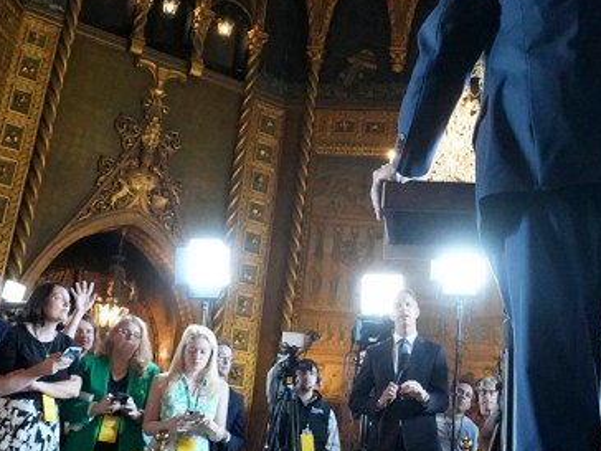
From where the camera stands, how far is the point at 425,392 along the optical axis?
5.40 metres

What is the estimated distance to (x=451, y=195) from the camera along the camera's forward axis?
1824 millimetres

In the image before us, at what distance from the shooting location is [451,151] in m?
7.37

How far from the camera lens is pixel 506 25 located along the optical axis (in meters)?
1.55

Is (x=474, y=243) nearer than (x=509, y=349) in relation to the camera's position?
No

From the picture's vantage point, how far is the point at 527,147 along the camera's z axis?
4.64ft

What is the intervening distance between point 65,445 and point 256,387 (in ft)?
25.7

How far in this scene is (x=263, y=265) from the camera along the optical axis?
1377cm

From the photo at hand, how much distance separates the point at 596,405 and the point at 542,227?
0.89 feet

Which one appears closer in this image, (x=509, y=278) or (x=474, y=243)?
(x=509, y=278)

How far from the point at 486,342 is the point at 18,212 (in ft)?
19.8

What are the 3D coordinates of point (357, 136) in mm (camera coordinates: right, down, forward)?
(892, -1305, 14416)

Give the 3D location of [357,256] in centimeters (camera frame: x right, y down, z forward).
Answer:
(85, 44, 1370)

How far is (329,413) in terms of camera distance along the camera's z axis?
6.69 metres

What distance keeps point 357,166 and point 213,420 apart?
933 centimetres

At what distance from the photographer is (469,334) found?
13.0m

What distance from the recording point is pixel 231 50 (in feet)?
48.6

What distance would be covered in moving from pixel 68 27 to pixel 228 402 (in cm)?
867

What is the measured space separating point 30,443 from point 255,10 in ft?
35.8

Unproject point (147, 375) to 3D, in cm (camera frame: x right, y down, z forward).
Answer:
(-82, 85, 580)
